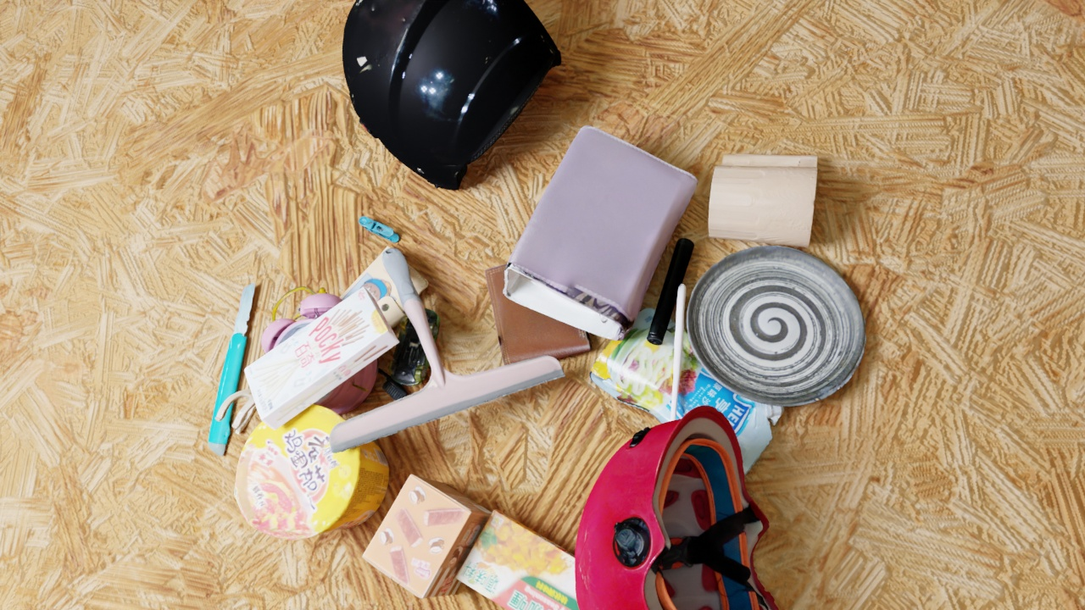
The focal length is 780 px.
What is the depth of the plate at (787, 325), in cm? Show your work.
Opposite edges: (686, 325), (864, 325)
True size across the line of sight: about 18.4 cm
Size in pixels = 864 - 686 = 178 px
Distance = focal length * true size / size in pixels = 780 * 18.4 / 178 = 80.6 cm
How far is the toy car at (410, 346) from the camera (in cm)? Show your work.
Opposite edges: (426, 308), (408, 386)
True size across the line of sight: about 9.2 cm
Size in pixels = sqrt((426 - 408)^2 + (386 - 308)^2) = 80 px
Distance = focal length * true size / size in pixels = 780 * 9.2 / 80 = 89.7 cm
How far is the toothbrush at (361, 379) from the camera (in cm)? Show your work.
Opposite edges: (321, 310), (338, 413)
True size across the line of sight: about 12.4 cm
Size in pixels = sqrt((338 - 321)^2 + (413 - 310)^2) = 104 px
Distance = focal length * true size / size in pixels = 780 * 12.4 / 104 = 93.0 cm
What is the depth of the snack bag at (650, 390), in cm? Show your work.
Opposite edges: (609, 341), (766, 447)
True size across the line of sight: about 19.6 cm
Size in pixels = sqrt((766 - 609)^2 + (447 - 341)^2) = 189 px
Distance = focal length * true size / size in pixels = 780 * 19.6 / 189 = 80.9 cm
